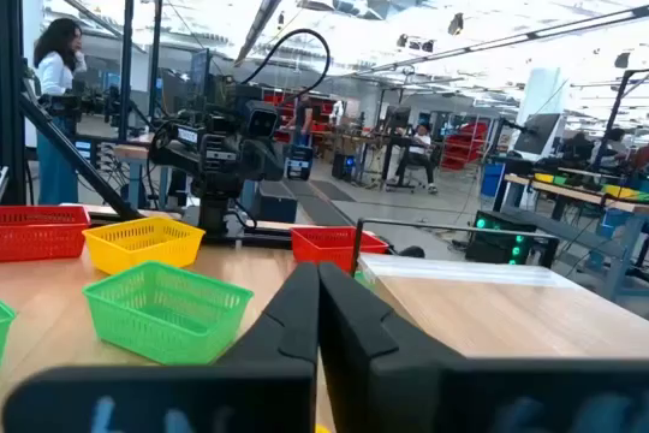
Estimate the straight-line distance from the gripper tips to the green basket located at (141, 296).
About 432 mm.

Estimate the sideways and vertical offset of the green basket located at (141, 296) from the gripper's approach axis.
Left 191 mm, then down 213 mm.

